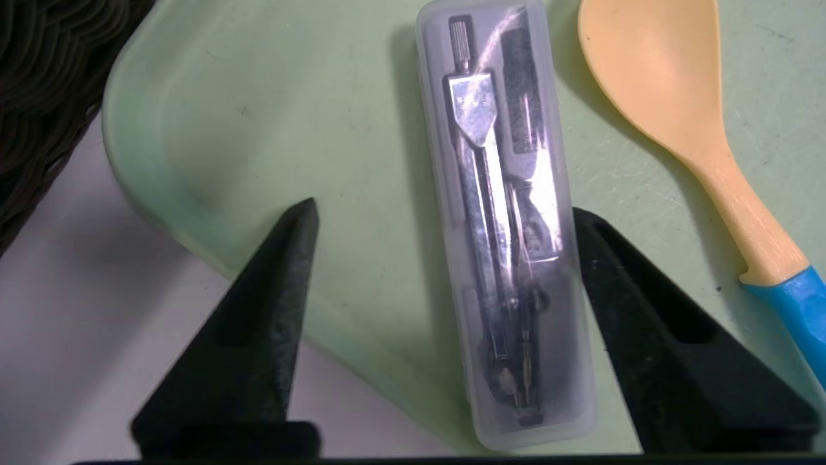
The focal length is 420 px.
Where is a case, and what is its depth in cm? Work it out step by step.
Pixel: (486, 65)
Endpoints: (443, 228), (571, 211)
Apparent size = √((571 - 443)² + (228 - 211)²) = 129 px
Physical size ≈ 3.4 cm
Depth = focal length × physical size / apparent size = 420 × 3.4 / 129 = 11.1 cm
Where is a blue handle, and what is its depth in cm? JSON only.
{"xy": [795, 298], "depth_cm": 11.3}
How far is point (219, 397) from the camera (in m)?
0.07
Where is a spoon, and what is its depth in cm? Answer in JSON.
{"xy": [649, 39], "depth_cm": 11.2}
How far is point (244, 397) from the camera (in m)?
0.07
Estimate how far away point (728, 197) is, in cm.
11.6
